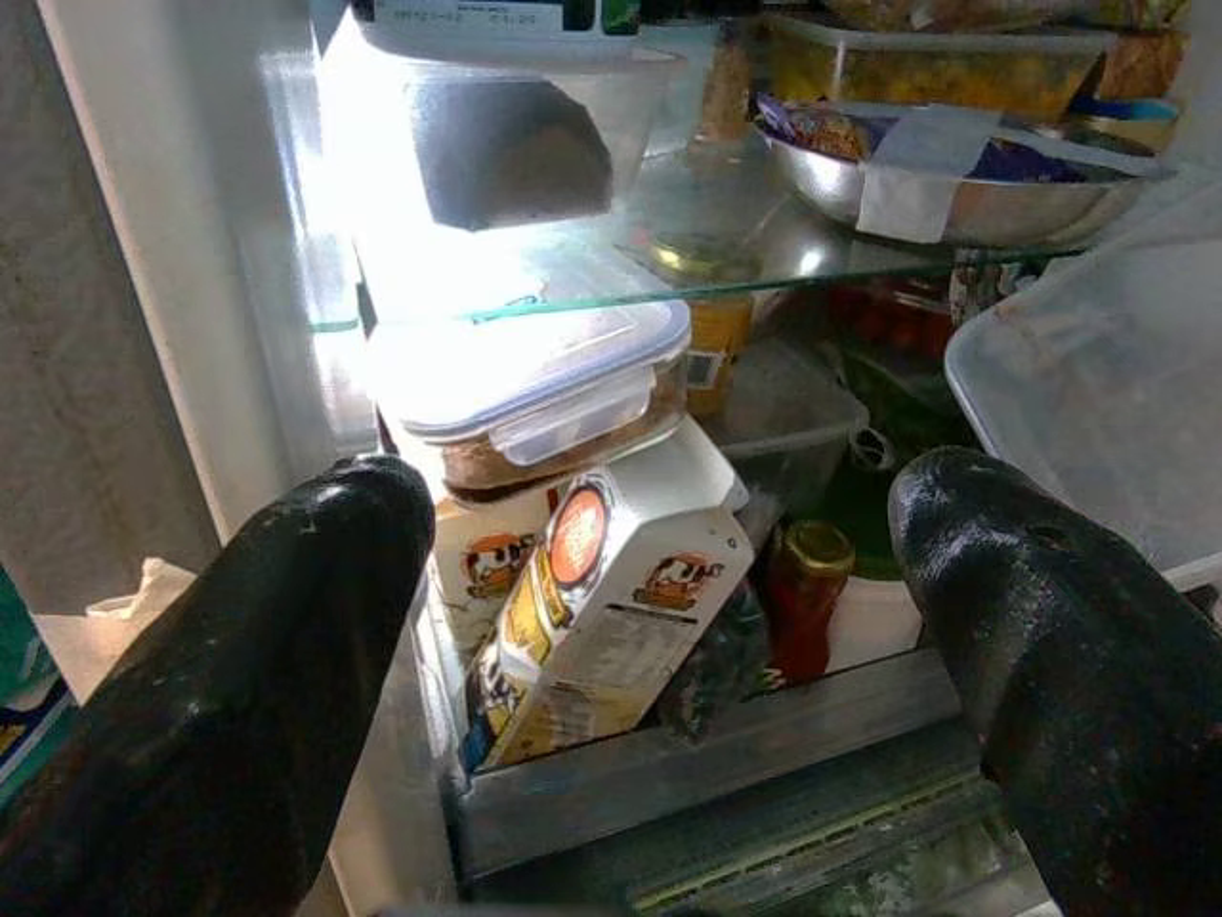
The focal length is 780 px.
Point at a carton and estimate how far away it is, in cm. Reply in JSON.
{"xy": [642, 554], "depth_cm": 33.6}
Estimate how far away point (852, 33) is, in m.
0.367
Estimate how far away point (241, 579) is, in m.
0.068
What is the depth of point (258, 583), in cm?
6.7
